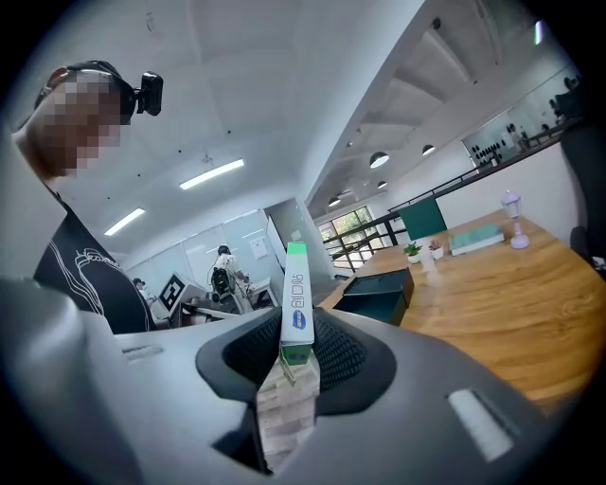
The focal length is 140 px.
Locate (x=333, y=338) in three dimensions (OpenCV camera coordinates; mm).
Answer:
(19, 58, 72)

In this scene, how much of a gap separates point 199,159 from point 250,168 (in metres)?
1.181

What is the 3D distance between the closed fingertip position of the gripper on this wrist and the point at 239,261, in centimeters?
333.2

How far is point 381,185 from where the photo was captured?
5998 millimetres

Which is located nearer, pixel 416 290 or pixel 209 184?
pixel 416 290

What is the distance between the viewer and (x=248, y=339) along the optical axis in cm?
6.5

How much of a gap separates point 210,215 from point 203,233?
18.63 inches

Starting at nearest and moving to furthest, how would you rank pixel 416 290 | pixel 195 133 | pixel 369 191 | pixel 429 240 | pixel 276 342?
pixel 276 342, pixel 416 290, pixel 429 240, pixel 195 133, pixel 369 191

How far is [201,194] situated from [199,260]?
1598 mm

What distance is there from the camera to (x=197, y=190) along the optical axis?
2913mm

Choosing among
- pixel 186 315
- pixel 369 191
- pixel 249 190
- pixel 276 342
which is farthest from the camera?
pixel 369 191

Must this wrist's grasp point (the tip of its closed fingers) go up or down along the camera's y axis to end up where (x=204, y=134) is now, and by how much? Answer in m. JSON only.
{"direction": "up", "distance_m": 2.002}

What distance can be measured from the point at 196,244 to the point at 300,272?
149.85 inches

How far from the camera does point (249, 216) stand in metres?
3.326

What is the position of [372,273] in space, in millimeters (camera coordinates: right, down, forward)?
(413, 198, 763)

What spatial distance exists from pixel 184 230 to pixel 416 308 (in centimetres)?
415.0

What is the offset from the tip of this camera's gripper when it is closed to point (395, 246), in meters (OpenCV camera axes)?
(0.734, 0.007, 0.880)

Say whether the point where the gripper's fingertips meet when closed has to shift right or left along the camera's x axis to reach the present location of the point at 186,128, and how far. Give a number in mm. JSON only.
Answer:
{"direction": "left", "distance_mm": 1978}

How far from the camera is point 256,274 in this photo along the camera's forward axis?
3.101 m

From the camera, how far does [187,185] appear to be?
1.989 m

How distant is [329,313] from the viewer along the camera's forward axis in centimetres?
9.1

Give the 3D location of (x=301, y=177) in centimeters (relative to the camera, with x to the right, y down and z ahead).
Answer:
(1.0, -149.8, 331.5)

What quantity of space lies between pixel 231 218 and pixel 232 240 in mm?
525

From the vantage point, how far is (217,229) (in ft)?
10.264

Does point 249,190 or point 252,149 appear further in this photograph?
point 249,190

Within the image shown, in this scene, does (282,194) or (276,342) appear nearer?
(276,342)

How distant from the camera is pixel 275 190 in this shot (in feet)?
11.506
